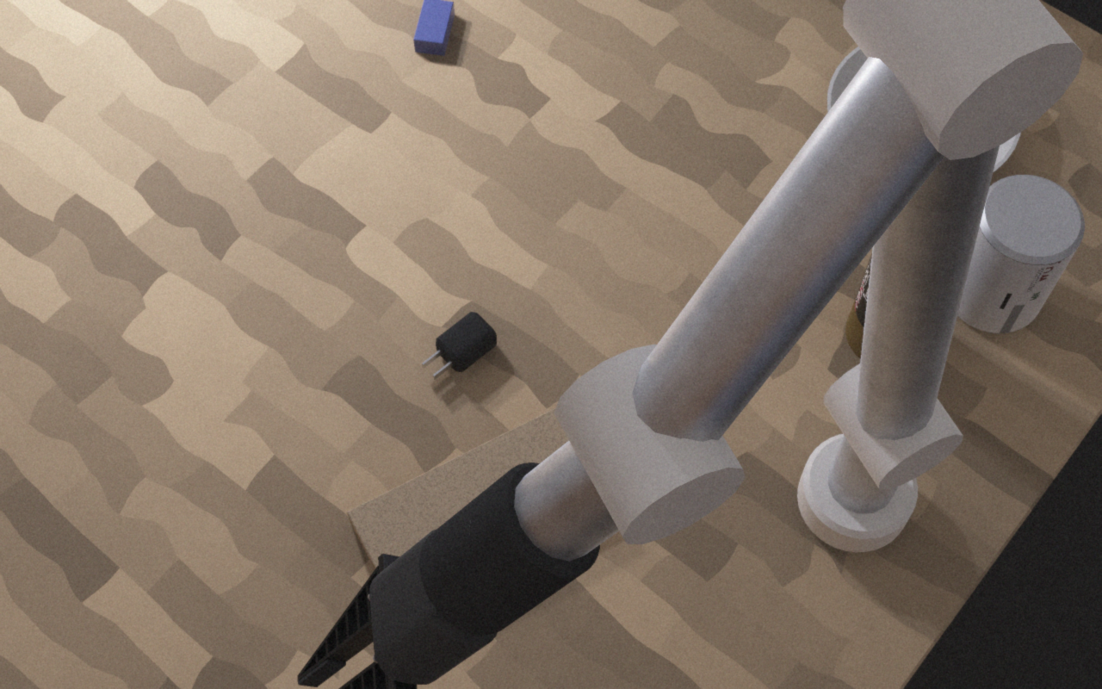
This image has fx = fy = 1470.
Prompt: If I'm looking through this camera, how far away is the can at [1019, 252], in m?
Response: 1.012

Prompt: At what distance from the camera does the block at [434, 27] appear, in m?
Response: 1.223

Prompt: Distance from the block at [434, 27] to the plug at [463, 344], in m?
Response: 0.301

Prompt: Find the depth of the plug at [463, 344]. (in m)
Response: 1.079

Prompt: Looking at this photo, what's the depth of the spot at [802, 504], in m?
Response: 1.028

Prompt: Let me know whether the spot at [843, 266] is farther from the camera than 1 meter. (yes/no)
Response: no

